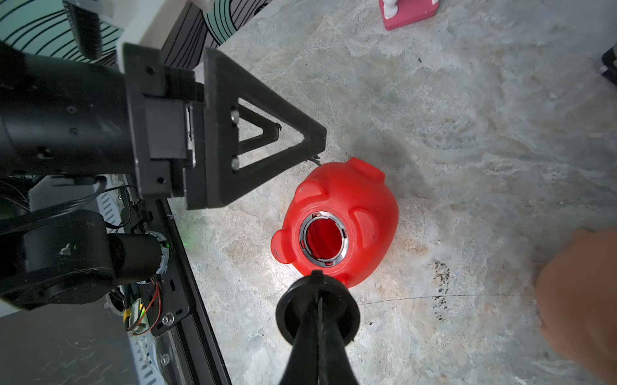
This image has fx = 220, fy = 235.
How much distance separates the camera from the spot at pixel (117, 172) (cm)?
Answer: about 11.7 centimeters
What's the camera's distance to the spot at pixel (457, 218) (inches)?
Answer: about 9.7 inches
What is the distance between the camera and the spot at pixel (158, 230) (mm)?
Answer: about 342 millimeters
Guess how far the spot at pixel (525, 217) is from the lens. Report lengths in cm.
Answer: about 22.9 centimeters
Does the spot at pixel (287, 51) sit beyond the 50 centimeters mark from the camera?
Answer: no
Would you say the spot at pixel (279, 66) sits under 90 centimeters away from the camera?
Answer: yes
